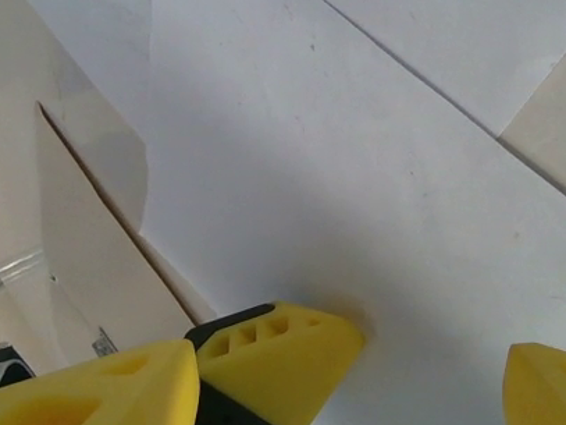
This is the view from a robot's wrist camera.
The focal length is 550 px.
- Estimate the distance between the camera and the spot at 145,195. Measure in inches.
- approx. 12.8 in
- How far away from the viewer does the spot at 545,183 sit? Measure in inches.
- approx. 5.0 in
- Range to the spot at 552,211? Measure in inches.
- approx. 5.1 in
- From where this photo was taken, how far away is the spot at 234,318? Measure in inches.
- approx. 9.0 in
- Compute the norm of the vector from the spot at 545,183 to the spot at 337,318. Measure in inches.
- approx. 4.1 in
